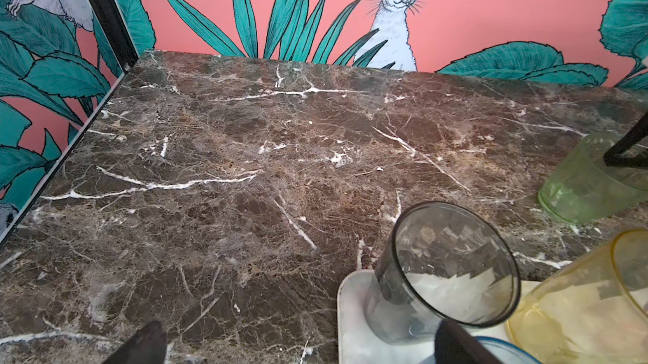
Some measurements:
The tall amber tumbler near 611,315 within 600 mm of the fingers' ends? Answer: Yes.
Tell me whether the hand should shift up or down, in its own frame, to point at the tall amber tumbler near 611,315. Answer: Down.
